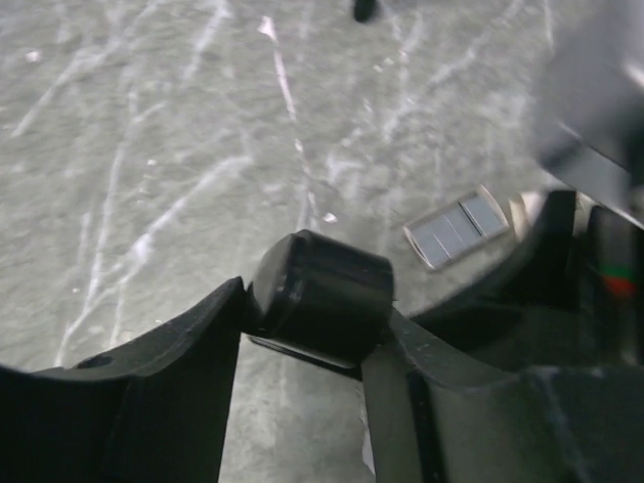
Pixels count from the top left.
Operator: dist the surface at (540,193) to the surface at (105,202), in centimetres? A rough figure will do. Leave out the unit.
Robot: 28
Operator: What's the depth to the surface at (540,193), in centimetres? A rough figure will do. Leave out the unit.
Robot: 25
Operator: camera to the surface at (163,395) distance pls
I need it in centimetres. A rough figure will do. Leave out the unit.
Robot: 7
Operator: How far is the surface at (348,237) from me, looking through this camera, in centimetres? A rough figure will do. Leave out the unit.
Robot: 25
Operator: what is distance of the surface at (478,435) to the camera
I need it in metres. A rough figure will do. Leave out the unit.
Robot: 0.05
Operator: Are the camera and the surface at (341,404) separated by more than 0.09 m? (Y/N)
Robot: Y
